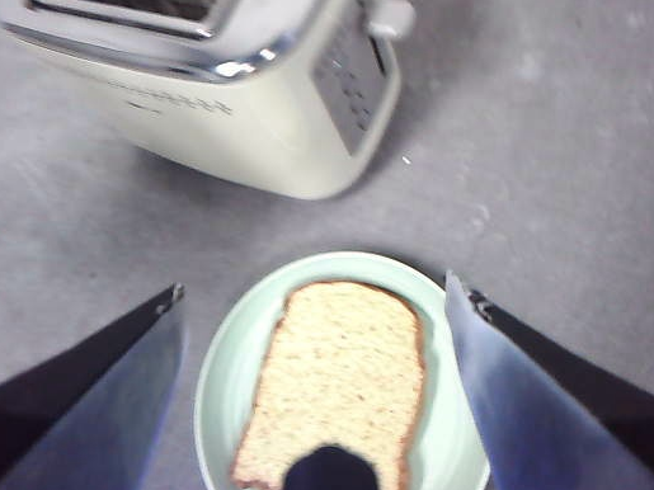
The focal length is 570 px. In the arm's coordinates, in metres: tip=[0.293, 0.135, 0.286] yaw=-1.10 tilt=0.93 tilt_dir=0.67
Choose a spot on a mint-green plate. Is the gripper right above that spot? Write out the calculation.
Mint-green plate: at (447, 457)
Going straight down, the gripper lands at: (429, 446)
Gap right in the picture ≈ 0.011 m
Gap up in the picture ≈ -0.008 m
Picture right, in the arm's axes = (cos(yaw), sin(yaw)) = (cos(-1.10), sin(-1.10)) = (0.454, -0.891)
Picture up, in the arm's axes = (-sin(yaw), cos(yaw)) = (0.891, 0.454)
Move = gap right × picture right + gap up × picture up = 0.011 × (0.454, -0.891) + (-0.008) × (0.891, 0.454) = (-0.002, -0.013) m
Goal = tip + move = (0.293, 0.135) + (-0.002, -0.013) = (0.291, 0.122) m
Length of the move = √((-0.002)² + (-0.013)²) = 0.013 m
Lined up (within 0.02 m)? 0.013 < 0.02, so yes
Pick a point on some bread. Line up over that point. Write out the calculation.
Bread: at (340, 384)
Going straight down, the gripper lands at: (429, 446)
Gap right in the picture ≈ -0.053 m
Gap up in the picture ≈ 0.036 m
Picture right, in the arm's axes = (cos(yaw), sin(yaw)) = (cos(-1.10), sin(-1.10)) = (0.454, -0.891)
Picture up, in the arm's axes = (-sin(yaw), cos(yaw)) = (0.891, 0.454)
Move = gap right × picture right + gap up × picture up = -0.053 × (0.454, -0.891) + 0.036 × (0.891, 0.454) = (0.008, 0.064) m
Goal = tip + move = (0.293, 0.135) + (0.008, 0.064) = (0.301, 0.199) m
Length of the move = √(0.008² + 0.064²) = 0.064 m
Lined up before the move (within 0.02 m)? 0.064 ≥ 0.02, so no
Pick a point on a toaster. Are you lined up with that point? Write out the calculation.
Toaster: at (244, 66)
Going straight down, the gripper lands at: (429, 446)
Gap right in the picture ≈ -0.068 m
Gap up in the picture ≈ 0.170 m
Picture right, in the arm's axes = (cos(yaw), sin(yaw)) = (cos(-1.10), sin(-1.10)) = (0.454, -0.891)
Picture up, in the arm's axes = (-sin(yaw), cos(yaw)) = (0.891, 0.454)
Move = gap right × picture right + gap up × picture up = -0.068 × (0.454, -0.891) + 0.170 × (0.891, 0.454) = (0.121, 0.138) m
Goal = tip + move = (0.293, 0.135) + (0.121, 0.138) = (0.414, 0.273) m
Length of the move = √(0.121² + 0.138²) = 0.184 m
Lined up (within 0.02 m)? 0.184 ≥ 0.02, so no
